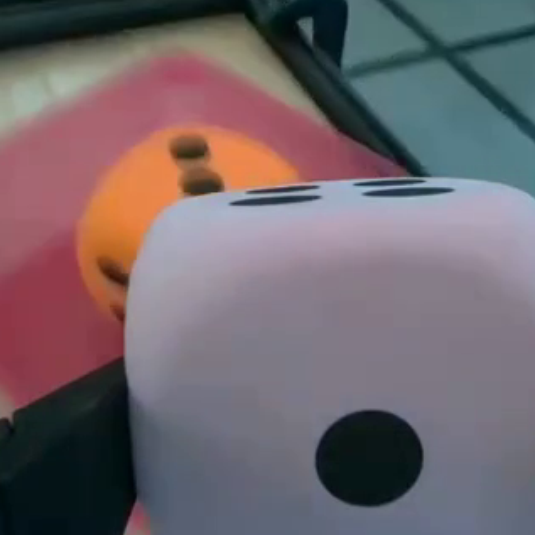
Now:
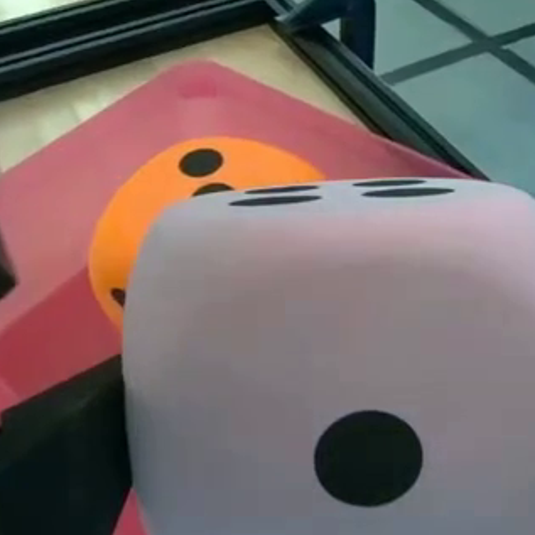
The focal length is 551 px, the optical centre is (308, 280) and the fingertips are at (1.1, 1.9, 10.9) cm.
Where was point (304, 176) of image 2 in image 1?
[284, 171]
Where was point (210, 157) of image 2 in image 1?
[197, 147]
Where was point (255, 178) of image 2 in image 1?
[241, 171]
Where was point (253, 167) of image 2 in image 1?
[239, 160]
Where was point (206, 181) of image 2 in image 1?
[196, 171]
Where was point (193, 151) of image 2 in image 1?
[180, 139]
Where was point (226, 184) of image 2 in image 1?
[217, 175]
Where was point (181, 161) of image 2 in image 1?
[169, 149]
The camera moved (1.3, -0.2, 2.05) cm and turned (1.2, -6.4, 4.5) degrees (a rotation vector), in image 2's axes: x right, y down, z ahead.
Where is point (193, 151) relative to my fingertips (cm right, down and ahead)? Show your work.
Same point in image 1: (180, 139)
Lens distortion: small
With the camera's turn undone = (180, 139) rotated by (-1.2, 6.4, -4.5) degrees = (234, 162)
Parallax in x = 234 - 193 = 41 px
Pixels from centre = 234 - 308 = -74 px
Depth = (focal length × move right - pixels from centre × move ahead) / parallax = (551 × 1.3 - (-74) × 2.05) / 41 = (716.3 - (-151.7)) / 41 = 868 / 41 = 21.2 cm
Right of the camera = (x - centre x) × depth / focal length = (193 - 308) × 21.2 / 551 = -4.4 cm
Down from the camera = (y - centre y) × depth / focal length = (151 - 280) × 21.2 / 551 = -5.0 cm
Offset = (right, down, depth) - fingertips = (-4.4, -5.0, 21.2) - (1.1, 1.9, 10.9) = (-5.5, -6.9, 10.3) cm
Between the fingers? no
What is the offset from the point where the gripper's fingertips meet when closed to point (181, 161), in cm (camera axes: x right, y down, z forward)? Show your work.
Same point in image 1: (169, 149)
Lens distortion: small
With the camera's turn undone = (169, 149) rotated by (-1.2, 6.4, -4.5) degrees = (224, 173)
Parallax in x = 224 - 181 = 43 px
Pixels from centre = 224 - 308 = -84 px
Depth = (focal length × move right - pixels from centre × move ahead) / parallax = (551 × 1.3 - (-84) × 2.05) / 43 = (716.3 - (-172.2)) / 43 = 888.5 / 43 = 20.7 cm
Right of the camera = (x - centre x) × depth / focal length = (181 - 308) × 20.7 / 551 = -4.8 cm
Down from the camera = (y - centre y) × depth / focal length = (161 - 280) × 20.7 / 551 = -4.5 cm
Offset = (right, down, depth) - fingertips = (-4.8, -4.5, 20.7) - (1.1, 1.9, 10.9) = (-5.9, -6.4, 9.8) cm
Between the fingers? no
